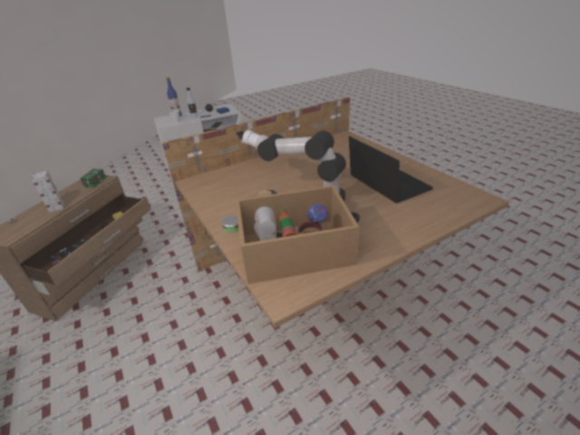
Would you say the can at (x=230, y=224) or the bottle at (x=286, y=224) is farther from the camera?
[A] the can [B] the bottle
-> A
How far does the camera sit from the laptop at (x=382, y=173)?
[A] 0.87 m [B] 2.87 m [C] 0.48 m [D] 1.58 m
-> D
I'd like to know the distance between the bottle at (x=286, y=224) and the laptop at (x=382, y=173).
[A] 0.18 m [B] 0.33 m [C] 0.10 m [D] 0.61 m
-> D
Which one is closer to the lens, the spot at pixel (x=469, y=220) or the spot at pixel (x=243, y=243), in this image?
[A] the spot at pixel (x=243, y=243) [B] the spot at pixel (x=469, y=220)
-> A
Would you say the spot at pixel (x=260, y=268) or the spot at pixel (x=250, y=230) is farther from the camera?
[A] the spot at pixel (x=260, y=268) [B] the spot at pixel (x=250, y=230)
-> B
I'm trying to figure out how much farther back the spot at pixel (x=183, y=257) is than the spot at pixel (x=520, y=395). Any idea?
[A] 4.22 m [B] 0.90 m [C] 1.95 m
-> B
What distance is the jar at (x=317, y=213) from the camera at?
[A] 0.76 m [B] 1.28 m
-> B
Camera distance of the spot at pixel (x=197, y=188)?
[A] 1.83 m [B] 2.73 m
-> A
